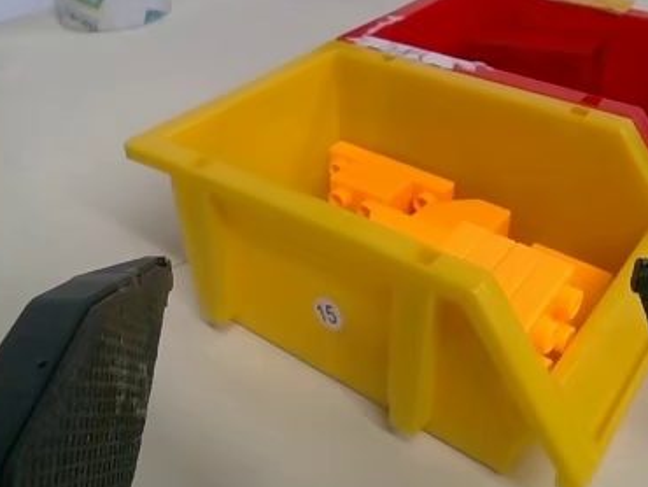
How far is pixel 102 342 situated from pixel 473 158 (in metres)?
0.22

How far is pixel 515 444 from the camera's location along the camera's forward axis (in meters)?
0.20

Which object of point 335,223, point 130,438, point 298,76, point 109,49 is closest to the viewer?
point 130,438

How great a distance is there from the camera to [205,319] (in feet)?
0.89

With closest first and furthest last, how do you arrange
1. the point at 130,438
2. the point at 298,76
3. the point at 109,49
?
1. the point at 130,438
2. the point at 298,76
3. the point at 109,49

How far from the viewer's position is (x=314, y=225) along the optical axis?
0.20 meters

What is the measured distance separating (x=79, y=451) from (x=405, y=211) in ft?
0.73

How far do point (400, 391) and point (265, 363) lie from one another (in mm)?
60

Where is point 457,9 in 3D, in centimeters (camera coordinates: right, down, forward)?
(7.1, -12.5, 36.5)

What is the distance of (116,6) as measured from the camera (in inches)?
21.12

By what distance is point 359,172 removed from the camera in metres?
0.29

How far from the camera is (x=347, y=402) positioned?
0.24 metres

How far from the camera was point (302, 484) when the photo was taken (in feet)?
0.69

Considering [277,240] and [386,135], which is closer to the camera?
[277,240]

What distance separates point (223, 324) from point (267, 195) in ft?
0.24

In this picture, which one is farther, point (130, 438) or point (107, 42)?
point (107, 42)

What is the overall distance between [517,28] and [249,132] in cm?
16.8

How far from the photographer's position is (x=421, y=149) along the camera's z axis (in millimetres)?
292

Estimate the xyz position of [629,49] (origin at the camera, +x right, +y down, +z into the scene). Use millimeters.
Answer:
(147, -93, 327)

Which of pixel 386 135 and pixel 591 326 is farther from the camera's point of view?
pixel 386 135

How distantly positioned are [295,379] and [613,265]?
0.12m

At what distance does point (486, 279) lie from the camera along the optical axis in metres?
0.17

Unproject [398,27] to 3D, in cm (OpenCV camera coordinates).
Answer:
(3.6, -10.5, 33.3)
